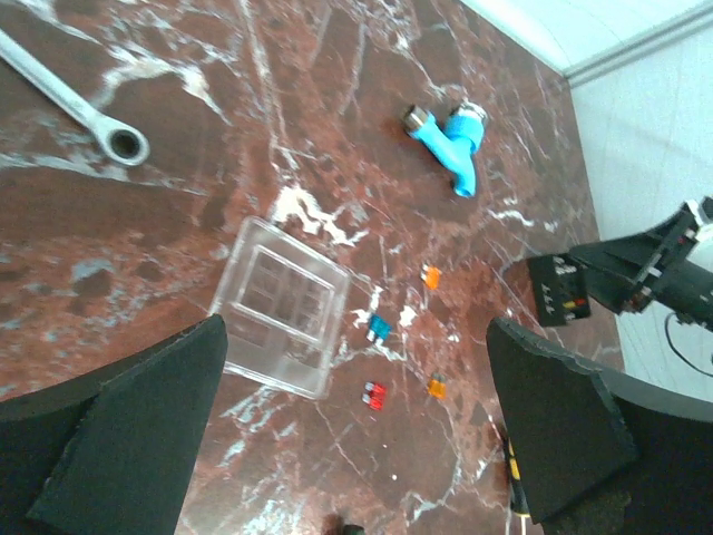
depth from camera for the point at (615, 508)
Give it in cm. 7.4 centimeters
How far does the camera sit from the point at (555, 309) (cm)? 51.5 centimeters
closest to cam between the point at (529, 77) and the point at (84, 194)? the point at (84, 194)
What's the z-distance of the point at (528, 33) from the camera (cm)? 64.1 centimeters
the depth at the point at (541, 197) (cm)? 59.3 centimeters
